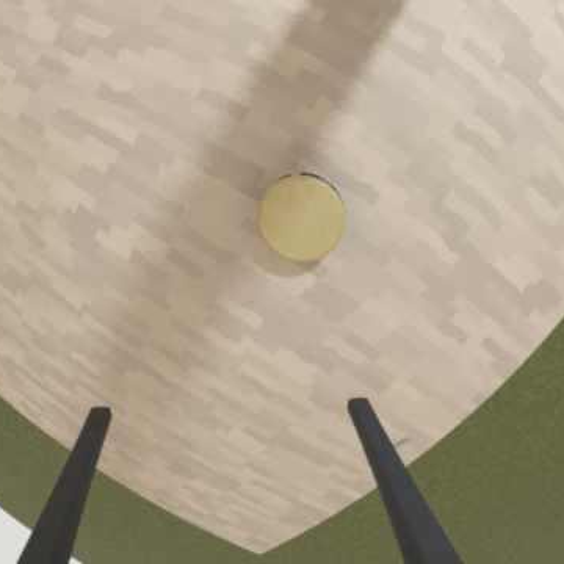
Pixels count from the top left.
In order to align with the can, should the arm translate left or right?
Right.

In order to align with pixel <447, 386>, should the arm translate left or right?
Right.

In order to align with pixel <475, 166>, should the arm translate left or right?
Right.

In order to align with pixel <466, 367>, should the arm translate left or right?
Right.

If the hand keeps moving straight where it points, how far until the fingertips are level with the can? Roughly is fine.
25 centimeters.

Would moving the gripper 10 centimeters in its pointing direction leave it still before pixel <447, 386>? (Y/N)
Y.

